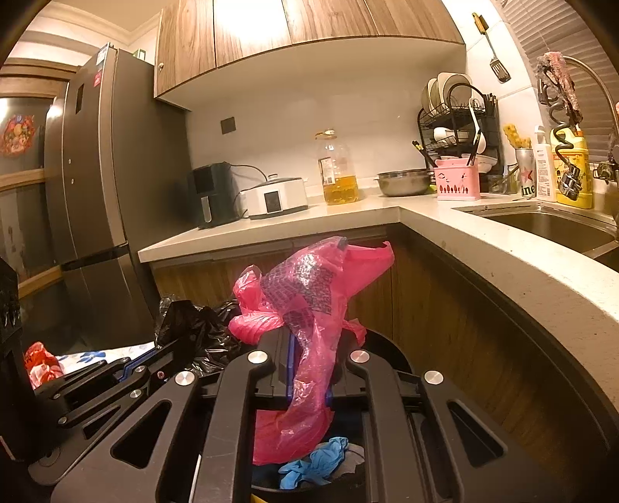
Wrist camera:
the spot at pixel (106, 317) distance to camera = 0.79 m
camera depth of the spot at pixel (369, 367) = 0.07 m
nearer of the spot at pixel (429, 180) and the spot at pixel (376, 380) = The spot at pixel (376, 380)
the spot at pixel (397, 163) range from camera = 1.16 m
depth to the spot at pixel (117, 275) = 0.72 m
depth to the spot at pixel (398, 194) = 0.98 m
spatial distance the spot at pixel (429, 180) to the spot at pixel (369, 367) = 1.10 m
